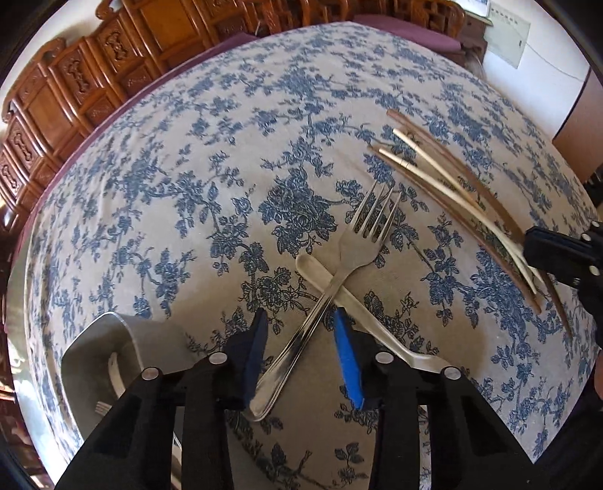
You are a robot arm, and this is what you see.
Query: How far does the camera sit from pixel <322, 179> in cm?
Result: 17
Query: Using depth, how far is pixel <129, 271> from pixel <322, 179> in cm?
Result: 19
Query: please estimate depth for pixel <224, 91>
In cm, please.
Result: 25
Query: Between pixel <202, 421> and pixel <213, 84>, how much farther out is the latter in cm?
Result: 22
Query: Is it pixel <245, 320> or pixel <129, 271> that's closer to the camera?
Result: pixel <245, 320>
